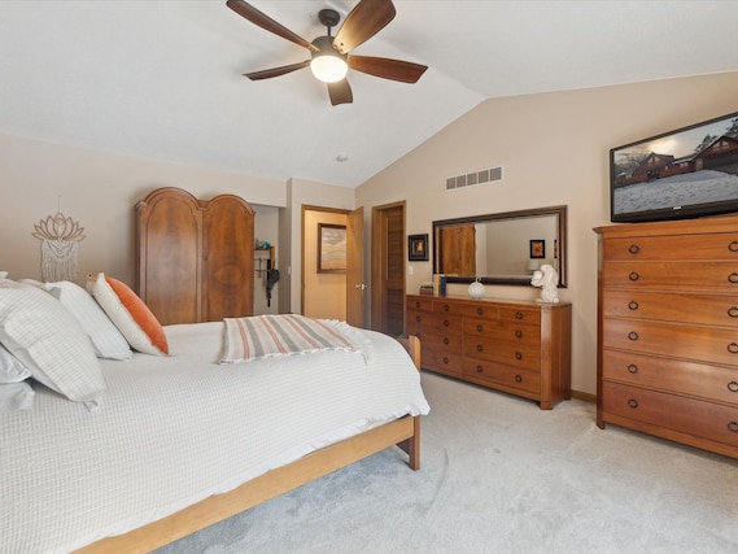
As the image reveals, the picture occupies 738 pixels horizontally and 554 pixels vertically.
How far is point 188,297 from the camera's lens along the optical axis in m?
3.83

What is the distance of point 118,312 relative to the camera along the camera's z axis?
5.69 ft

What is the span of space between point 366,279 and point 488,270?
2110 millimetres

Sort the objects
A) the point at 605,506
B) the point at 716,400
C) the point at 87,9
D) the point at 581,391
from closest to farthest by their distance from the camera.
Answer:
the point at 605,506 → the point at 716,400 → the point at 87,9 → the point at 581,391

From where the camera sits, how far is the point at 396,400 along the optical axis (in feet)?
6.05

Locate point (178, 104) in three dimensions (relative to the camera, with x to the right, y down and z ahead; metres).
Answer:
(-1.73, -1.57, 3.31)

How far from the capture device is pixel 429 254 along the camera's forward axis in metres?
4.41

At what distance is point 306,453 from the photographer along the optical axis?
61.4 inches

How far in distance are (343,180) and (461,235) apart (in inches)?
81.2

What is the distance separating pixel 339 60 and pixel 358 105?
4.16 ft

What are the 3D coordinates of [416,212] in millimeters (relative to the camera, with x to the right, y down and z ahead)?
(631, -839, 4557)

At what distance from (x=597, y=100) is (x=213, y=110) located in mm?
3479

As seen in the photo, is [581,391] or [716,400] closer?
[716,400]

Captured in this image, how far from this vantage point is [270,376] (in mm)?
1491

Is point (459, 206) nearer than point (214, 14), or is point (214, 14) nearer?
point (214, 14)

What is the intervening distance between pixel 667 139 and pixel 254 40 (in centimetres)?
309

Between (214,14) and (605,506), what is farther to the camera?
(214,14)

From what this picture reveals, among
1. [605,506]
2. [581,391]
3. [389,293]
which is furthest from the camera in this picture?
[389,293]

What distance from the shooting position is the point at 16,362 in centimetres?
118

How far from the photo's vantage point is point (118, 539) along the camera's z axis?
1.16 m

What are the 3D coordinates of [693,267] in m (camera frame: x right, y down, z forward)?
(2.00, -0.06, 2.08)

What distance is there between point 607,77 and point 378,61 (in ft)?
6.09

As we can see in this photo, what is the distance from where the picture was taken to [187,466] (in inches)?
48.3
